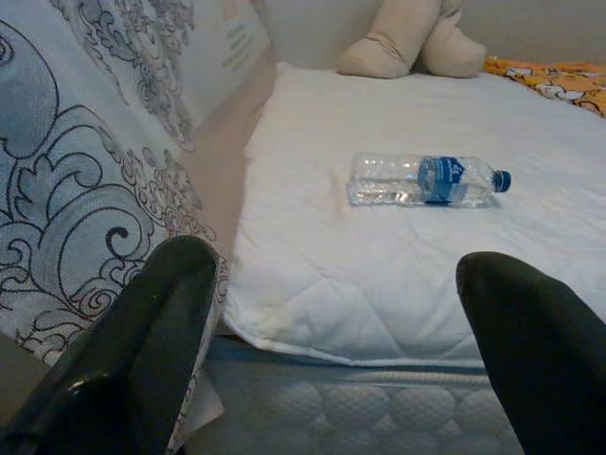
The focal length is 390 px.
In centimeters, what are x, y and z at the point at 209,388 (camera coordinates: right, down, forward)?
(-9.6, 15.5, 36.9)

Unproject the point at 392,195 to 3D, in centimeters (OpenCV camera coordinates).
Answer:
(11.3, -4.3, 52.7)

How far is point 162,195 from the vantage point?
0.312 meters

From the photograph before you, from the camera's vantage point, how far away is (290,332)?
36.7 cm

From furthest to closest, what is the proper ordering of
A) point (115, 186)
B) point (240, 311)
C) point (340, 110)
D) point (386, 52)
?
point (386, 52) > point (340, 110) > point (240, 311) > point (115, 186)

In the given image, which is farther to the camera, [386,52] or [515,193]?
[386,52]

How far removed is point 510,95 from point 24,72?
3.974 feet

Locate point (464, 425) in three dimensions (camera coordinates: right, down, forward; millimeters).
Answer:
(171, 219, 424)

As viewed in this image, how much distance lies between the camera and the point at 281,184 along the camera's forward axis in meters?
0.557

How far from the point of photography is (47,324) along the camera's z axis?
0.193m

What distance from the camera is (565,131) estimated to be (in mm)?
843

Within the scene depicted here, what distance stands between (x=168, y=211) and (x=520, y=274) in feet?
0.897

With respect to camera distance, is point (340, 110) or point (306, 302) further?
point (340, 110)

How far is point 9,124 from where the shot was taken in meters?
0.190

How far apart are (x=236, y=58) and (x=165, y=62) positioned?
0.401 metres

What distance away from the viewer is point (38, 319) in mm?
190

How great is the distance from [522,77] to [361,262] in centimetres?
119.9

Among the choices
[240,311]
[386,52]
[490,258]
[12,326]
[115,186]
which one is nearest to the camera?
[490,258]

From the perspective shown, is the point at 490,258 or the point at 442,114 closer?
the point at 490,258

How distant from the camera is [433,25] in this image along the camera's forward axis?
127.1cm

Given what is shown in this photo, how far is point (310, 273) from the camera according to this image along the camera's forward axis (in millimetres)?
401

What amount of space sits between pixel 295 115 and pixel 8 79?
2.287 ft

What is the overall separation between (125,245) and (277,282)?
18.0 centimetres
